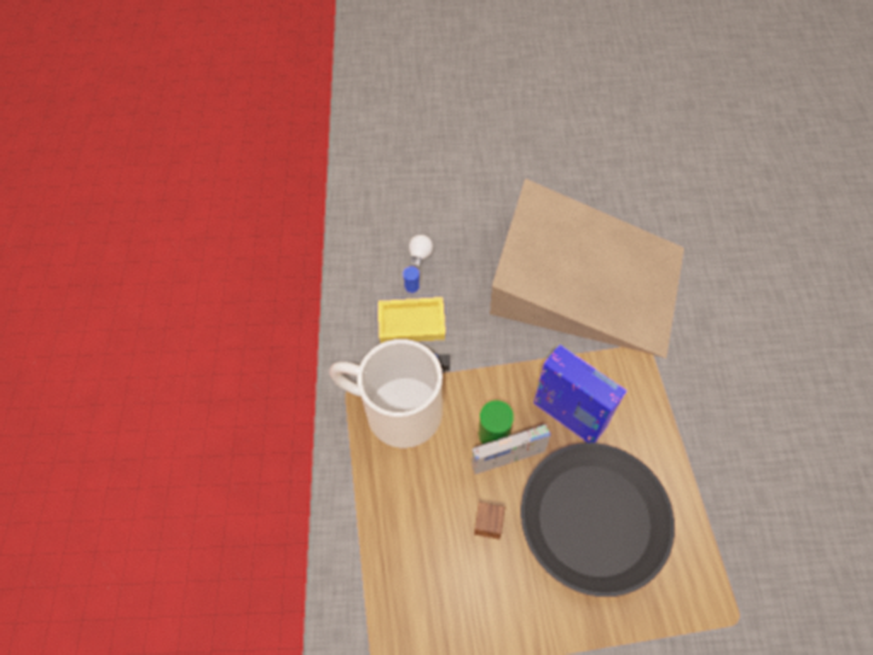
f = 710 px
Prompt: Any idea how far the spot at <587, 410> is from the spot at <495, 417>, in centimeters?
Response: 8.7 cm

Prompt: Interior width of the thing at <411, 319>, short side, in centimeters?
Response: 3.7 cm

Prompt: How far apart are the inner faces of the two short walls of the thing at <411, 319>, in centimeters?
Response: 6.3 cm

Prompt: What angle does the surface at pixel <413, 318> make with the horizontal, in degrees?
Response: 0 degrees

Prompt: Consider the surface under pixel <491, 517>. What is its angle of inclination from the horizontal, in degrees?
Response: 0 degrees

